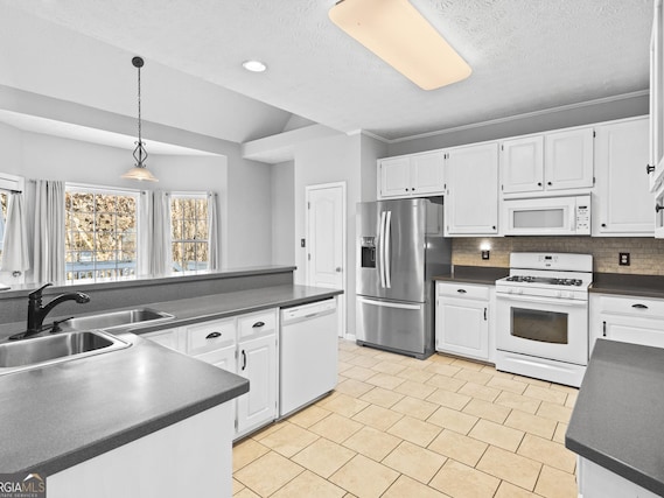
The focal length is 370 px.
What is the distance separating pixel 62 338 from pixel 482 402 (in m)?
2.79

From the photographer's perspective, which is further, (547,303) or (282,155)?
(282,155)

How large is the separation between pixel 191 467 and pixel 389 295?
317cm

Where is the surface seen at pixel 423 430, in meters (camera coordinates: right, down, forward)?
(0.61, 1.23, 2.45)

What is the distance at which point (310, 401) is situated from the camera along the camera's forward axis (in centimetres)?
284

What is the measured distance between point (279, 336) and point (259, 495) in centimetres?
95

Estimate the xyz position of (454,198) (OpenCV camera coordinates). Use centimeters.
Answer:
(136, -55, 401)

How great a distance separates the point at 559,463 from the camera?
80.9 inches

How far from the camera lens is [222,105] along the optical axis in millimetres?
5099

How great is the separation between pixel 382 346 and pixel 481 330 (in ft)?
3.65

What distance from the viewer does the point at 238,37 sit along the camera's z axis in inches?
96.5

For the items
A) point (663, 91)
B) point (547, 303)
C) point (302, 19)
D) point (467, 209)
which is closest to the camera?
point (663, 91)

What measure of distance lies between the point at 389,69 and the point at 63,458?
300 centimetres

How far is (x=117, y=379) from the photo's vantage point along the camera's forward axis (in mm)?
1212

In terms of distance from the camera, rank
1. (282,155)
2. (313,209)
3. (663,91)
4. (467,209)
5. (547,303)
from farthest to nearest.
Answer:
(282,155), (313,209), (467,209), (547,303), (663,91)

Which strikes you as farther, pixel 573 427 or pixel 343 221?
pixel 343 221

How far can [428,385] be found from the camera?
3.22m

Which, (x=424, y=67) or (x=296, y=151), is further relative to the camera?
(x=296, y=151)

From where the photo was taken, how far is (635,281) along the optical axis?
10.7 ft

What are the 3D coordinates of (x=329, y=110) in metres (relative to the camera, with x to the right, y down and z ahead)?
(-0.02, -1.44, 3.82)

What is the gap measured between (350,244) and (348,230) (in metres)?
0.18

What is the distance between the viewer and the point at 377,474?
6.62 ft

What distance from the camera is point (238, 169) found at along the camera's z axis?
19.8 feet
